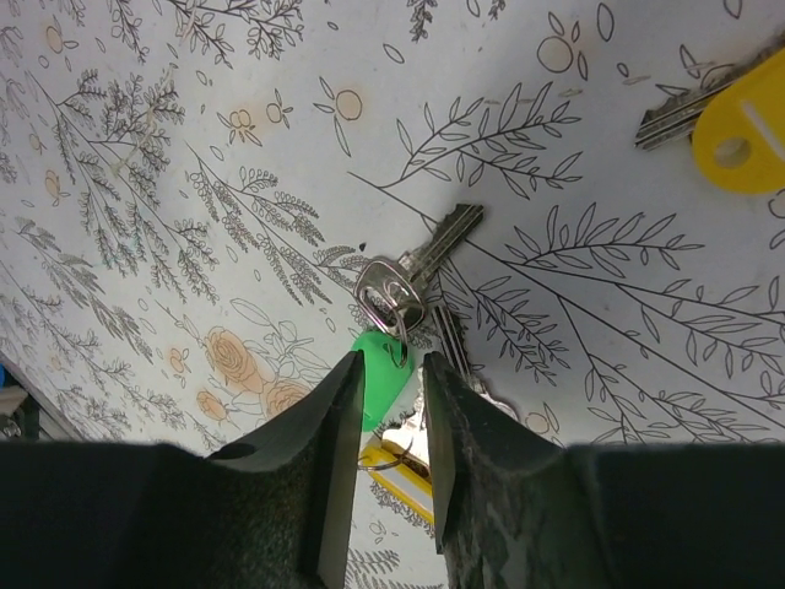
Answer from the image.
Would the green tag @ <385, 377> have a smaller row number than the yellow tag @ <740, 129> in an image array where row 0 is the top?
[A] no
[B] yes
Answer: A
Does the green tag @ <385, 377> fail to be farther from the camera than the yellow tag @ <740, 129>?
[A] yes
[B] no
Answer: B
If a horizontal line swept down the image from its top edge, which would it touch first, the green tag @ <385, 377> or the yellow tag @ <740, 129>?
[A] the yellow tag
[B] the green tag
Answer: A
Suppose scene points in front of the lens get negative z values. Which object's z is the maximum of the two, the green tag @ <385, 377> or the yellow tag @ <740, 129>?
[A] the yellow tag
[B] the green tag
Answer: A
If you numbered the green tag @ <385, 377> and the yellow tag @ <740, 129> from right to left, which would get number 1: the green tag @ <385, 377> or the yellow tag @ <740, 129>?
[A] the yellow tag
[B] the green tag
Answer: A
